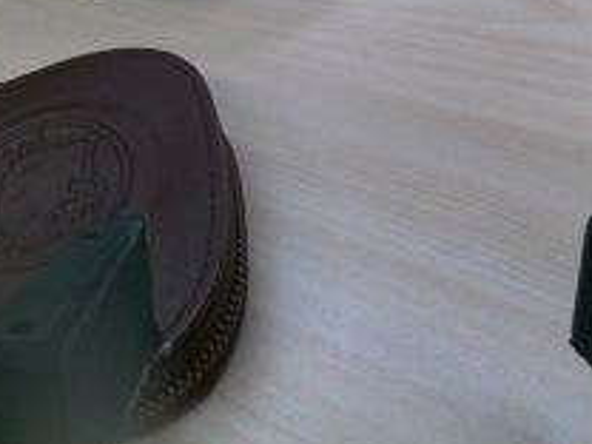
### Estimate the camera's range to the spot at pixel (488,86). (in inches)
About 7.4 in from the camera.

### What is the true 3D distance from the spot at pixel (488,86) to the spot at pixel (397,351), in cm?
Just about 8.9 cm.

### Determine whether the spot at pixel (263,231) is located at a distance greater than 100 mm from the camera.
Yes

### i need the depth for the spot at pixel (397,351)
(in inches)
I'd estimate 5.9 in.

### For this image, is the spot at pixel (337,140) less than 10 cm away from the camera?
No

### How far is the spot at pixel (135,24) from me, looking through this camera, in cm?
The camera is 22.9 cm from the spot at pixel (135,24).

